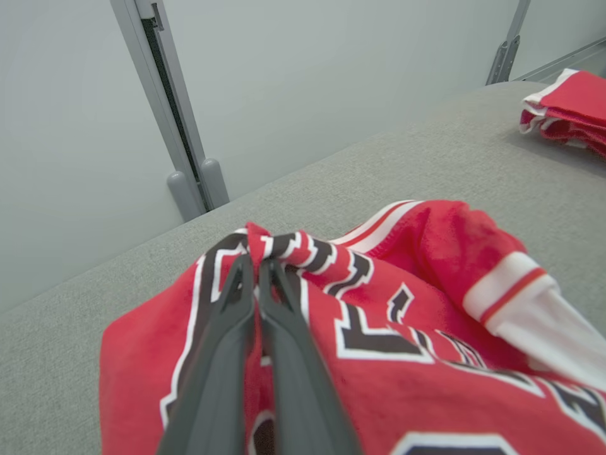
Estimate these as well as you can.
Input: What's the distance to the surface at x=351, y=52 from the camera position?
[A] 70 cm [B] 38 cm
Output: A
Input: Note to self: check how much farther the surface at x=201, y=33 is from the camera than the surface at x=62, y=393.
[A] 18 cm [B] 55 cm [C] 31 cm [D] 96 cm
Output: C
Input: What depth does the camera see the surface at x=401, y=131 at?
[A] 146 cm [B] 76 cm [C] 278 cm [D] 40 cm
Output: D
